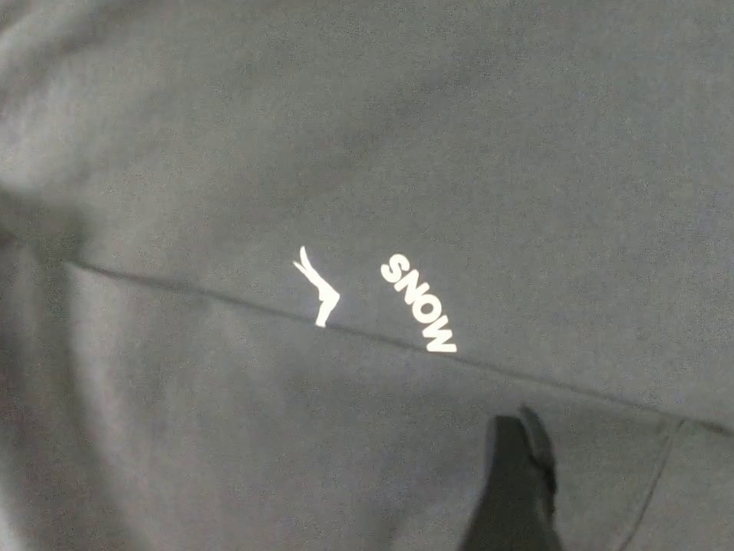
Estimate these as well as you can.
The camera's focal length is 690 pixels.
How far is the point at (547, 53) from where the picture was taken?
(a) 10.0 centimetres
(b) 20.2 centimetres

b

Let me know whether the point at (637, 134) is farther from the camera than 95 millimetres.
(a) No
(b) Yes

b

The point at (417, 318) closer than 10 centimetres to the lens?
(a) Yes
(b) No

b

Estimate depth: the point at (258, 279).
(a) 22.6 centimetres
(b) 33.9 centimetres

a

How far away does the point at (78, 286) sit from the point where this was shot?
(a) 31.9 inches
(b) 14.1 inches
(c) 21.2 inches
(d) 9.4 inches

d

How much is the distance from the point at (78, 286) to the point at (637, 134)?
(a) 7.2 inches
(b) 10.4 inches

a

